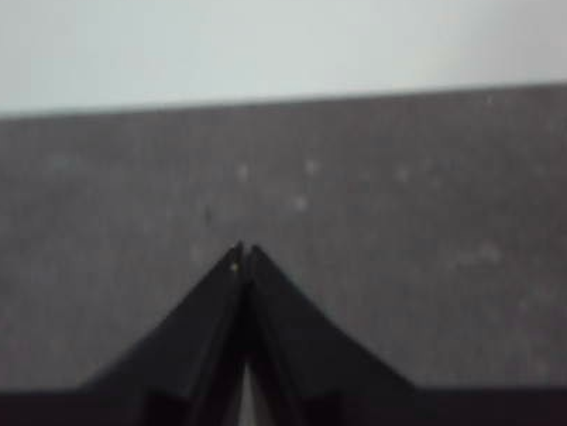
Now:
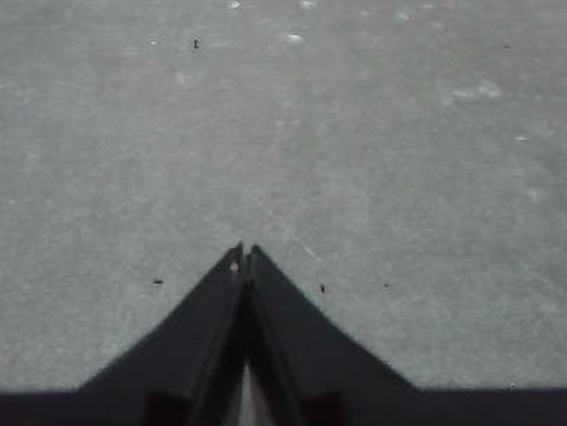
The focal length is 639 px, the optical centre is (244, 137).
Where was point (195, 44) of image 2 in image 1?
[207, 215]
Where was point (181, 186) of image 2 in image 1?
hidden
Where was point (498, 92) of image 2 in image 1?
[499, 255]
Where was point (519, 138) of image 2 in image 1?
[522, 305]
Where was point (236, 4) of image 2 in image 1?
[245, 171]
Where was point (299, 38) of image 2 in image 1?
[305, 204]
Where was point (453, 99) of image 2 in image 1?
[456, 264]
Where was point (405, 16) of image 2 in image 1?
[405, 176]
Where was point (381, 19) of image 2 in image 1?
[382, 180]
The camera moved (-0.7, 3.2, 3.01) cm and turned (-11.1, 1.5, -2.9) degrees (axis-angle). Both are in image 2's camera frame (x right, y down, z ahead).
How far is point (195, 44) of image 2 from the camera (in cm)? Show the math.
Match in image 1: (207, 215)
Lens distortion: small
With the camera's turn undone = (207, 215) rotated by (11.1, -1.5, 2.9) degrees = (190, 88)
Parallax in y = 88 - 44 = 44 px
Pixels from centre = 88 - 137 = -49 px
Depth = (focal length · move down - pixels from centre · move ahead) / parallax = (639 · 3.2 - (-49) · 3.01) / 44 = (2044.8 - (-147.49)) / 44 = 2192.29 / 44 = 49.8 cm
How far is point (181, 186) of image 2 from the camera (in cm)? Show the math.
Match in image 1: hidden, so can't triangulate
Depth ≈ 34.0 cm
